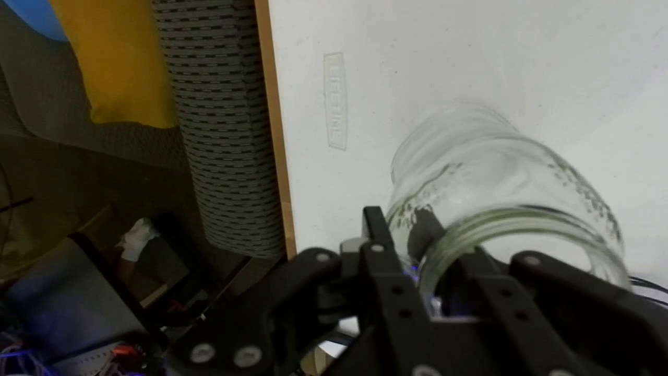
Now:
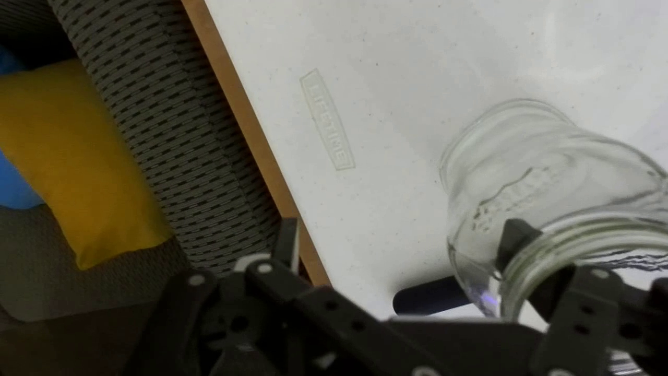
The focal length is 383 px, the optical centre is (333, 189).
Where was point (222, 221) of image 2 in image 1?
[224, 137]
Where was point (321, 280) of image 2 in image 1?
[287, 225]
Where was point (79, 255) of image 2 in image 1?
[94, 108]
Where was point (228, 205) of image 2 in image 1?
[233, 125]
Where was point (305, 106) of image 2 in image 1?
[320, 80]
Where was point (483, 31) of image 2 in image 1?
[498, 85]
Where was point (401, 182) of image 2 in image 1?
[378, 179]
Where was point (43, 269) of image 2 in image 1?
[61, 99]
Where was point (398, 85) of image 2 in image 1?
[407, 99]
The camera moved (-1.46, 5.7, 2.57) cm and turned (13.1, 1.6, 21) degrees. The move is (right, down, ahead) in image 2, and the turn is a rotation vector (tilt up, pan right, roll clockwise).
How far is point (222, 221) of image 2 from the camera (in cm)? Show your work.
Match in image 1: (224, 137)
Lens distortion: small
With the camera's turn undone = (224, 137) rotated by (-13.1, -1.6, -21) degrees = (216, 268)
Shift in y = 268 - 221 = 47 px
Pixels from centre = 268 - 189 = 79 px
Depth = (focal length * move down - pixels from centre * move ahead) / shift = (383 * 5.7 - 79 * 2.57) / 47 = (2183.1 - 203.03) / 47 = 1980.07 / 47 = 42.1 cm
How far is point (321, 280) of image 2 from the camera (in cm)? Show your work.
Match in image 1: (287, 225)
Lens distortion: small
With the camera's turn undone = (287, 225) rotated by (-13.1, -1.6, -21) degrees = (307, 333)
Shift in y = 333 - 280 = 53 px
Pixels from centre = 333 - 189 = 144 px
Depth = (focal length * move down - pixels from centre * move ahead) / shift = (383 * 5.7 - 144 * 2.57) / 53 = (2183.1 - 370.08) / 53 = 1813.02 / 53 = 34.2 cm
